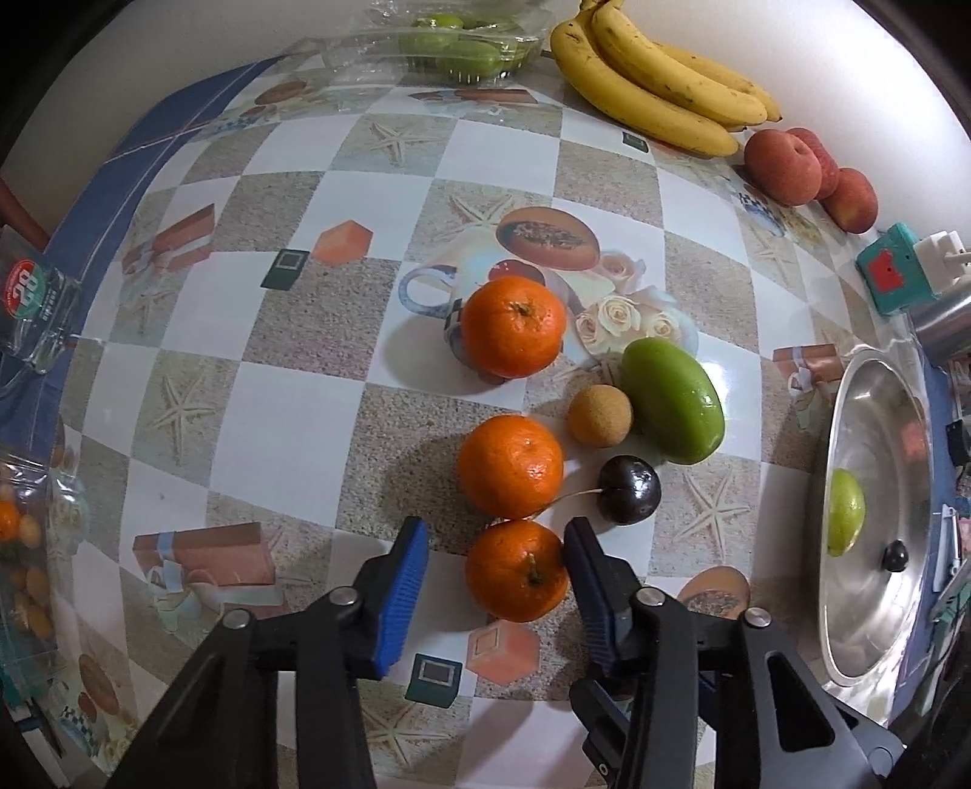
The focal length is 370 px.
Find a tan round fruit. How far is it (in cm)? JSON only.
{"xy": [598, 417], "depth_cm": 13.2}
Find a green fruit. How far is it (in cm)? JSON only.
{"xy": [672, 392], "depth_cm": 12.6}
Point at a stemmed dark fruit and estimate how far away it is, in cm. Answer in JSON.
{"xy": [629, 497], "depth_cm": 12.9}
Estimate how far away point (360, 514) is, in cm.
13.6
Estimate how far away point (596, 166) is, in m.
0.179
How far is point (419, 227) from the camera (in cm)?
16.2
